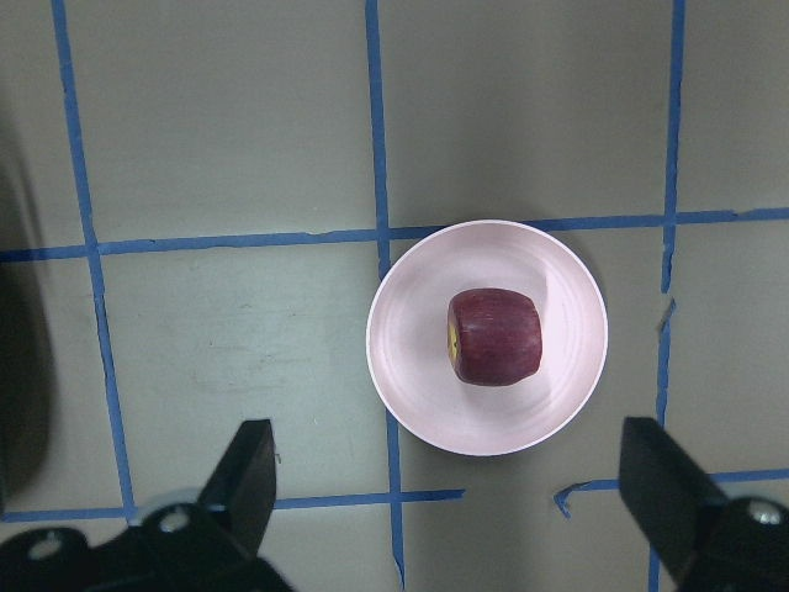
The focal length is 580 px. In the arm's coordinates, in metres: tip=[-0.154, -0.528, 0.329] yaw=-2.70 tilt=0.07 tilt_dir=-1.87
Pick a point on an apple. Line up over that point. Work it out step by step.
Apple: at (494, 333)
Spot straight below the gripper: (410, 281)
Error right in the picture: about 0.059 m
Error up in the picture: about -0.030 m
Picture right, in the arm's axes = (cos(yaw), sin(yaw)) = (cos(-2.70), sin(-2.70)) = (-0.904, -0.427)
Picture up, in the arm's axes = (-sin(yaw), cos(yaw)) = (0.427, -0.904)
Move = error right * picture right + error up * picture up = 0.059 * (-0.904, -0.427) + (-0.030) * (0.427, -0.904) = (-0.066, 0.002) m
Target = tip + move = (-0.154, -0.528) + (-0.066, 0.002) = (-0.220, -0.526) m
Distance to move = sqrt((-0.066)^2 + 0.002^2) = 0.066 m
Lined up before moving (within 0.02 m)? 0.066 >= 0.02, so no
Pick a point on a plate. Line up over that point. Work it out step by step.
Plate: at (464, 418)
Spot straight below the gripper: (410, 281)
Error right in the picture: about 0.045 m
Error up in the picture: about -0.122 m
Picture right, in the arm's axes = (cos(yaw), sin(yaw)) = (cos(-2.70), sin(-2.70)) = (-0.904, -0.427)
Picture up, in the arm's axes = (-sin(yaw), cos(yaw)) = (0.427, -0.904)
Move = error right * picture right + error up * picture up = 0.045 * (-0.904, -0.427) + (-0.122) * (0.427, -0.904) = (-0.093, 0.091) m
Target = tip + move = (-0.154, -0.528) + (-0.093, 0.091) = (-0.247, -0.437) m
Distance to move = sqrt((-0.093)^2 + 0.091^2) = 0.130 m
Lined up before moving (within 0.02 m)? 0.130 >= 0.02, so no
